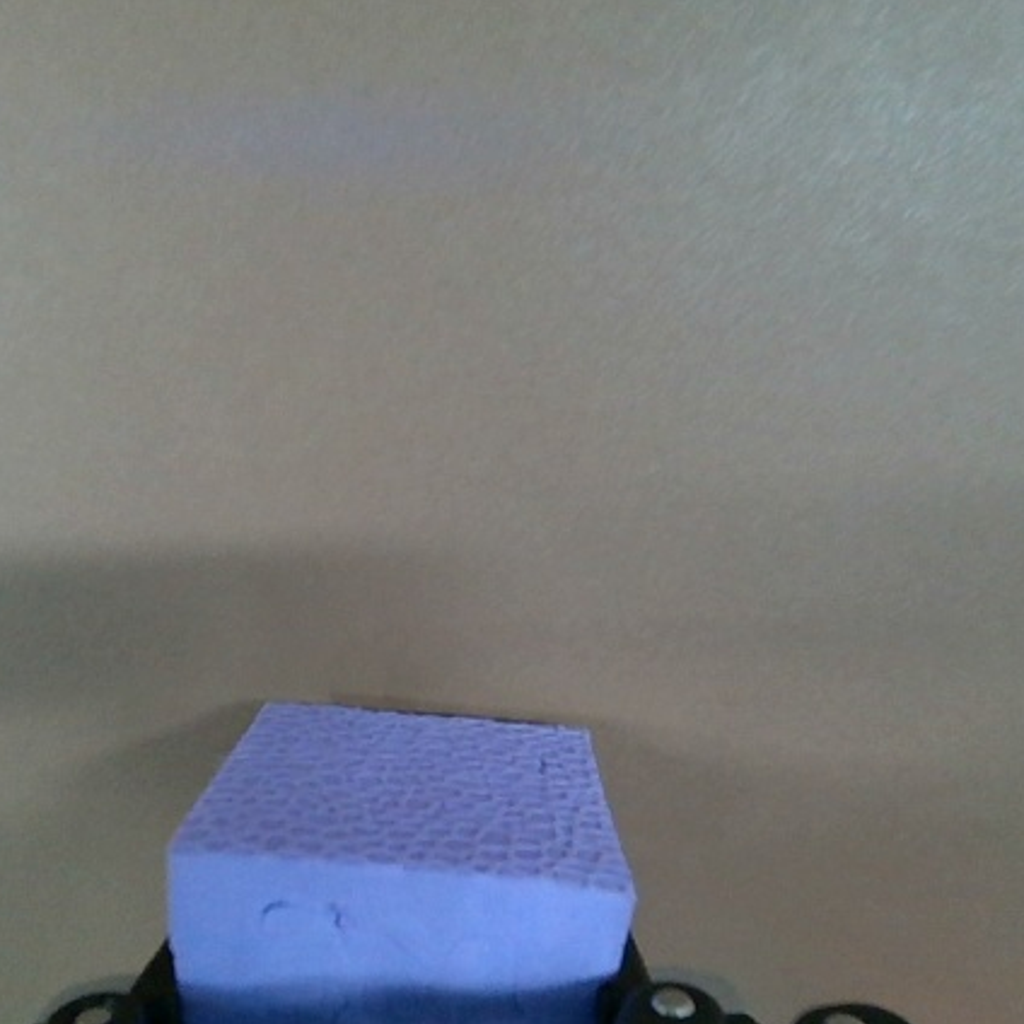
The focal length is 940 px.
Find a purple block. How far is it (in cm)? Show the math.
Location: (402, 894)
Endpoints: (170, 927), (629, 927)
Apparent size = 629 - 170 = 459 px
Real size ≈ 5.9 cm
Distance = focal length · real size / apparent size = 940 · 5.9 / 459 = 12.1 cm
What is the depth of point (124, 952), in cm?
20.0
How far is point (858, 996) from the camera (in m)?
0.193
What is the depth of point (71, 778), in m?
0.192
